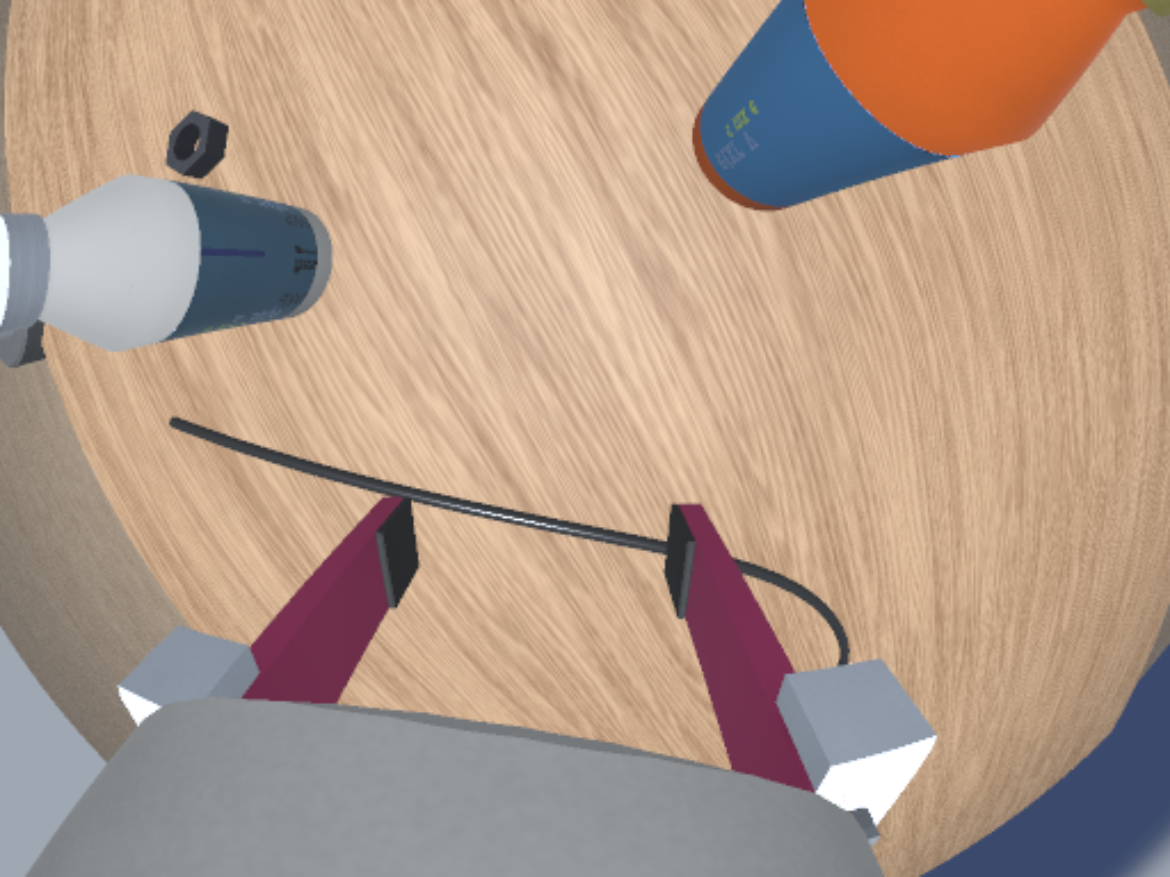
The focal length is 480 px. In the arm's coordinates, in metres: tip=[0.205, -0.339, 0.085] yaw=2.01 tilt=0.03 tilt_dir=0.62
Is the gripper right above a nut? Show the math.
Nut: pixel (188, 140)
Where the gripper would land: (553, 438)
Gap right in the image ~ -0.201 m
Gap up in the image ~ 0.166 m
Image right, in the arm's axes = (cos(yaw), sin(yaw)) = (cos(2.01), sin(2.01)) = (-0.425, 0.905)
Image up, in the arm's axes = (-sin(yaw), cos(yaw)) = (-0.905, -0.425)
Move = gap right * image right + gap up * image up = -0.201 * (-0.425, 0.905) + 0.166 * (-0.905, -0.425) = (-0.065, -0.252) m
Goal = tip + move = (0.205, -0.339) + (-0.065, -0.252) = (0.140, -0.591) m
Length of the move = sqrt((-0.065)**2 + (-0.252)**2) = 0.260 m
Lined up (within 0.02 m)? 0.260 >= 0.02, so no
